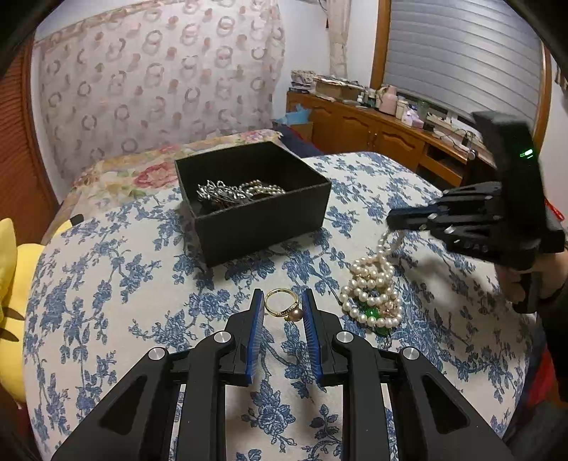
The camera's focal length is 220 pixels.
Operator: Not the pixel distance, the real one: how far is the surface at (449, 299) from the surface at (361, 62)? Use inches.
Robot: 86.7 in.
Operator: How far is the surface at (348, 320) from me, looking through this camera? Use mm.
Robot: 159 mm.
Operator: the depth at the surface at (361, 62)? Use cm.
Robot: 142.4 cm.
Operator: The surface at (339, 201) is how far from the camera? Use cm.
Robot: 27.8 cm.
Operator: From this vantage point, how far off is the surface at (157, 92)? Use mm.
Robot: 1281 mm.
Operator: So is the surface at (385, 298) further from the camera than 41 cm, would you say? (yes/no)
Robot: No.
